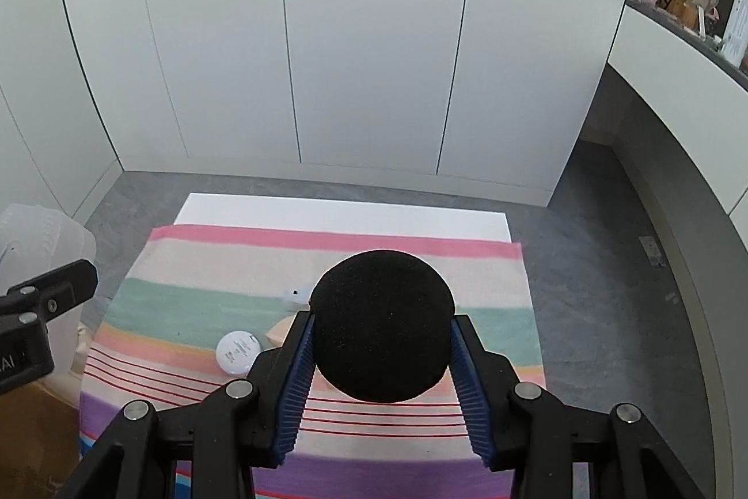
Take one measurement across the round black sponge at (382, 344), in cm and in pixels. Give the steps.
True span ≈ 5.2 cm
Edges: (382, 250), (382, 402)
Apparent span = 402 − 250 = 152 px
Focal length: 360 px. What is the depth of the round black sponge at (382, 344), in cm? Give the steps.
Depth = focal length × true span ÷ apparent span = 360 × 5.2 ÷ 152 = 12.3 cm
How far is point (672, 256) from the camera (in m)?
1.05
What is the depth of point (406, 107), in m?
1.00
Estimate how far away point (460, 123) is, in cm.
101.6
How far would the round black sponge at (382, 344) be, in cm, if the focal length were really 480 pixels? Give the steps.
Depth = focal length × true span ÷ apparent span = 480 × 5.2 ÷ 152 = 16.4 cm
